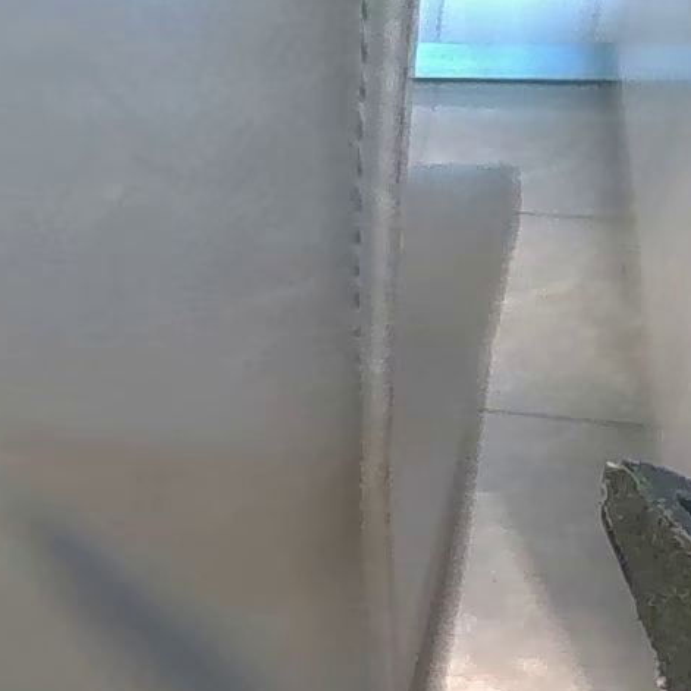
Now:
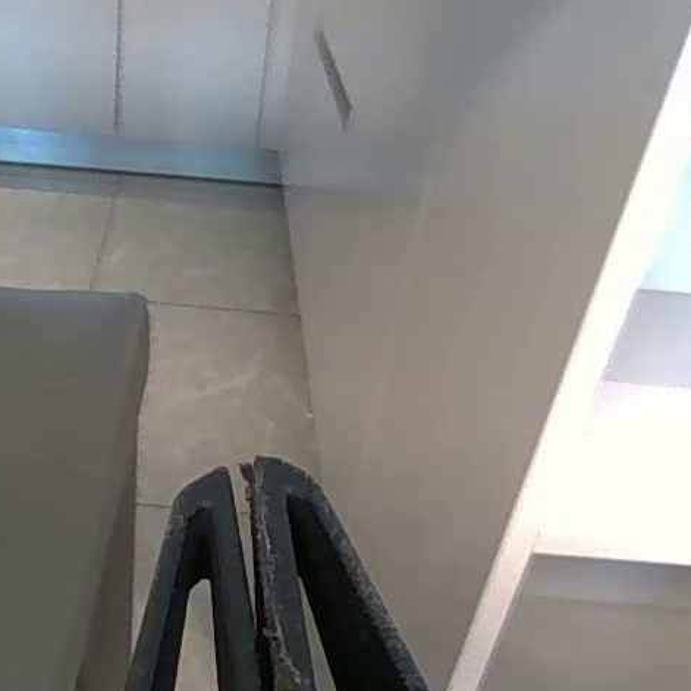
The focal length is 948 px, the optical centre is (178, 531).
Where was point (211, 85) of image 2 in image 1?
out of view
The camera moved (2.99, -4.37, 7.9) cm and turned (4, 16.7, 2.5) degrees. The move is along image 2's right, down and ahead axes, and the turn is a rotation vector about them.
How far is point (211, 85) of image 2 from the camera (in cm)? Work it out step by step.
Match in image 1: out of view, so can't triangulate
Estimated depth ≈ 194.8 cm
